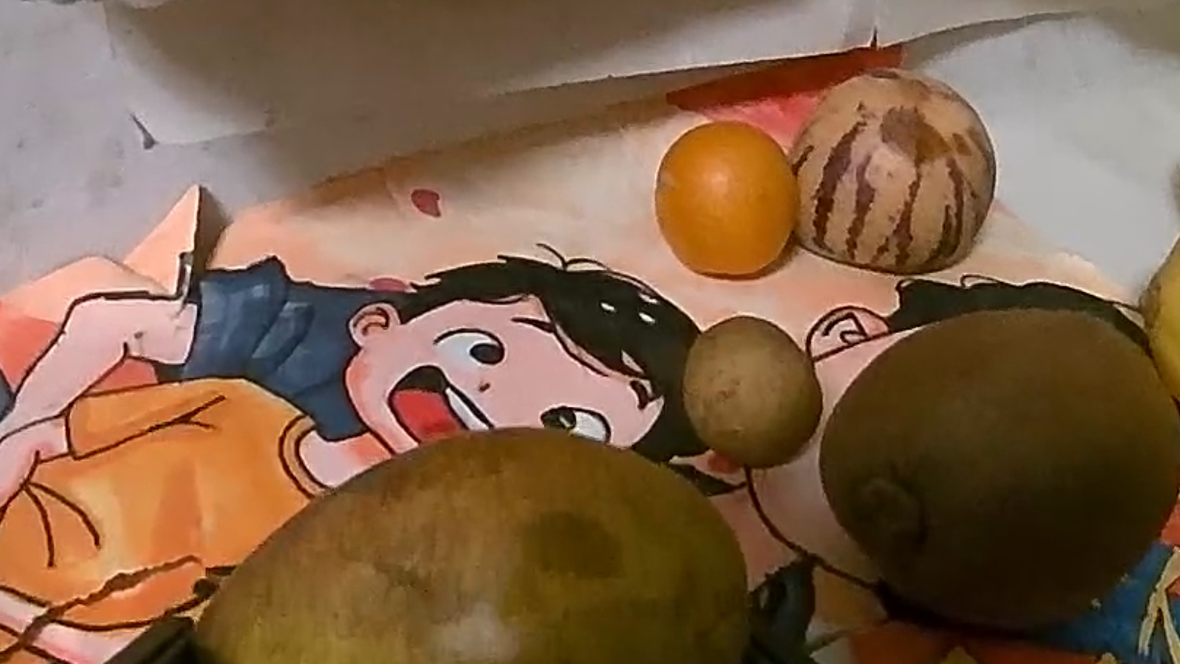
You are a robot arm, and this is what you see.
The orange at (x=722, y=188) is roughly 3.3 cm across.
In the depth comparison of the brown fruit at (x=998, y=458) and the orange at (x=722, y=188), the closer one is the brown fruit.
